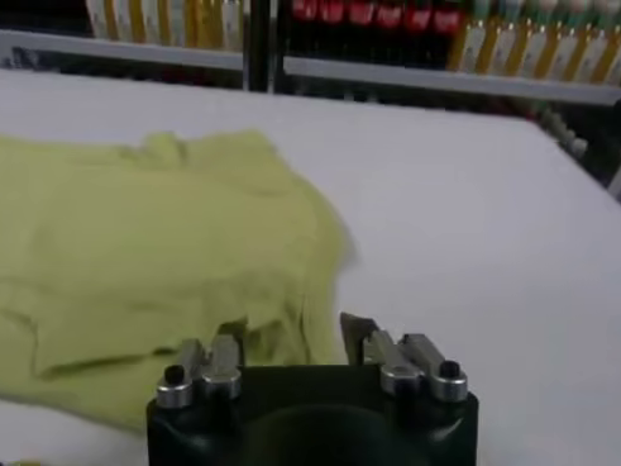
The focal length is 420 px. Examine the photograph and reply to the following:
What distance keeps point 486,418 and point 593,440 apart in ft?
0.208

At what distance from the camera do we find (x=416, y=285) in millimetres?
353

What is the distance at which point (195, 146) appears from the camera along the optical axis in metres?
0.506

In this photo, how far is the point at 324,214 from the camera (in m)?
0.410

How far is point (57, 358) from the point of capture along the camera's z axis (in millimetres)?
256

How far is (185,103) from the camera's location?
615mm

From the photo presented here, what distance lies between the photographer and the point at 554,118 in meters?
1.323

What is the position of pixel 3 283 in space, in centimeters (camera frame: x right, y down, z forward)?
(-23.4, 3.8, 30.4)

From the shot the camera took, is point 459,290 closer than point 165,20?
Yes

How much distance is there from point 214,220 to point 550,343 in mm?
293

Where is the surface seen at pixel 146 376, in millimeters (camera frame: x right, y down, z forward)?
(-103, 90, 255)

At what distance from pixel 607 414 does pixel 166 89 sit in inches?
26.06

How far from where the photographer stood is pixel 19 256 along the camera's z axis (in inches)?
12.90

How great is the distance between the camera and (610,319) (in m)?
0.345

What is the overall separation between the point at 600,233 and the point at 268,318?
364 millimetres

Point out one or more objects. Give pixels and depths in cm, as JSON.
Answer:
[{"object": "shirt", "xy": [92, 239], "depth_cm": 35.2}]

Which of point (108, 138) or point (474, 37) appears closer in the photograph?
point (108, 138)

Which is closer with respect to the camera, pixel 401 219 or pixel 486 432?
pixel 486 432
